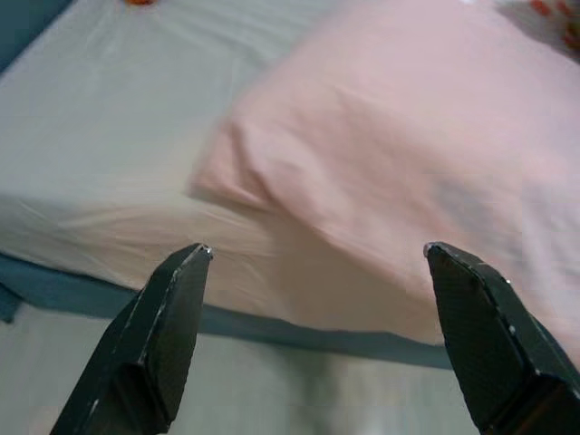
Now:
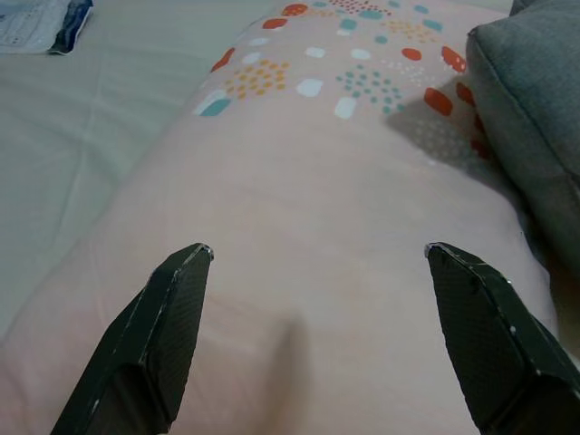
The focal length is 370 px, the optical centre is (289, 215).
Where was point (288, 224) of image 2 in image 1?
[433, 50]
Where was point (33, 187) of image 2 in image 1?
[205, 65]
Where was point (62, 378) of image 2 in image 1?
[285, 120]
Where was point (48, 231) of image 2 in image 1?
[220, 91]
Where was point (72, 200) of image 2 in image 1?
[234, 75]
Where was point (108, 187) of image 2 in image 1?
[260, 70]
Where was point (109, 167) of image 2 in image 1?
[260, 59]
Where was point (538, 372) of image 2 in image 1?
on the gripper
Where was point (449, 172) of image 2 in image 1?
[542, 47]
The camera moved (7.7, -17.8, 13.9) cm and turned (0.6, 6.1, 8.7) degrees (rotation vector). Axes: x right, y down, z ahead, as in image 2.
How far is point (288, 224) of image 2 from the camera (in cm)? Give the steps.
Same point in image 1: (433, 50)
Lens distortion: small
Corrected for the turn = (433, 50) rotated by (-0.6, -6.1, -8.7) degrees = (364, 43)
Shift in y = 43 - 224 = -181 px
Pixels from centre = 43 - 215 = -172 px
Depth = (focal length · move down - pixels from centre · move ahead) / shift = (370 · (-17.8) - (-172) · 13.9) / (-181) = (-6586 - (-2390.8)) / (-181) = -4195.2 / (-181) = 23.2 cm
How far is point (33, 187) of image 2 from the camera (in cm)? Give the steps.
Same point in image 1: (205, 65)
Lens distortion: small
Corrected for the turn = (205, 65) rotated by (-0.6, -6.1, -8.7) degrees = (141, 82)
Shift in x = 141 - 33 = 108 px
Pixels from centre = 141 - 289 = -148 px
Depth = (focal length · move right - pixels from centre · move ahead) / shift = (370 · 7.7 - (-148) · 13.9) / 108 = (2849 - (-2057.2)) / 108 = 4906.2 / 108 = 45.4 cm
